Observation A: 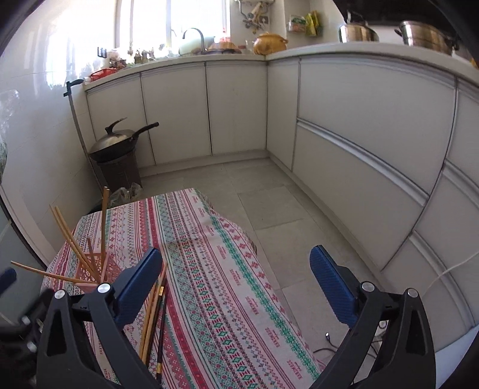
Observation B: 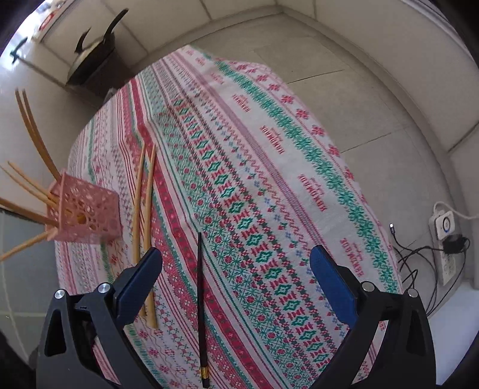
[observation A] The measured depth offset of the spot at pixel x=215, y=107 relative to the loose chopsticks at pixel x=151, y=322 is eight hundred twenty-four millimetres.
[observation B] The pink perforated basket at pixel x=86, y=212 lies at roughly one hundred sixty-six millimetres from the camera.
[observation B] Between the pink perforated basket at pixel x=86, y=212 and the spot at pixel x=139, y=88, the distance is two hundred seventy-six millimetres.
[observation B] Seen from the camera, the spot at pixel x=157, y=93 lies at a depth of two hundred sixty-two millimetres.
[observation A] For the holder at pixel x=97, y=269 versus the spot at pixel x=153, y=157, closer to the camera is the holder at pixel x=97, y=269.
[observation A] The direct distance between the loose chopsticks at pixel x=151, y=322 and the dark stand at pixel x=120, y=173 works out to eight hundred seventy-six millimetres.
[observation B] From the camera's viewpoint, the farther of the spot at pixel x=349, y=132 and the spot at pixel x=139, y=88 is the spot at pixel x=349, y=132.
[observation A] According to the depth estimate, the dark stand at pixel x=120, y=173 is eight hundred seventy-four millimetres from the camera.
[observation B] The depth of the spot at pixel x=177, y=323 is one hundred sixty-four millimetres.
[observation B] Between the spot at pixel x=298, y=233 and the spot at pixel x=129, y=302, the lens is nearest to the spot at pixel x=129, y=302.
